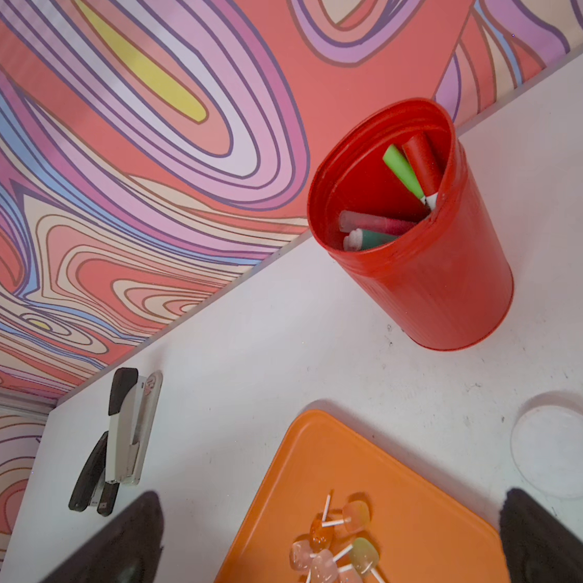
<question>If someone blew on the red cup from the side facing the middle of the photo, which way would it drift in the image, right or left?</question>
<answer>right</answer>
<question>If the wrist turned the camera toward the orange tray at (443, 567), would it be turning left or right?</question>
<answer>right</answer>
